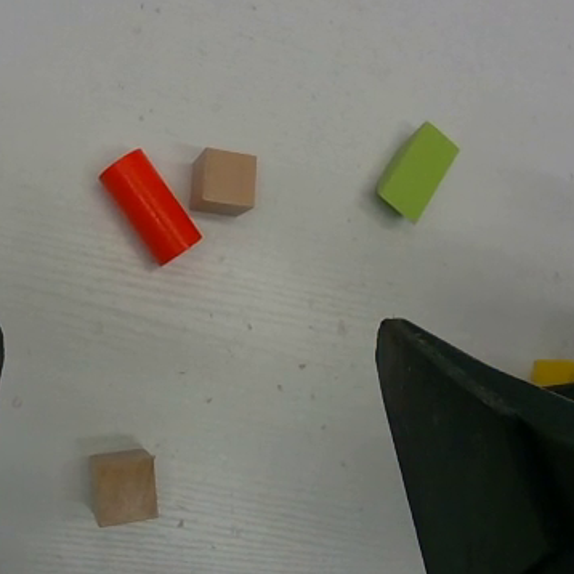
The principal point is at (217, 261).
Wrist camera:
Report the 3D vector pointing from the gripper's fingertips to the red-orange cylinder. Axes: x right, y up, z backward. Units: centimeters. (-2.8, 5.9, -12.7)
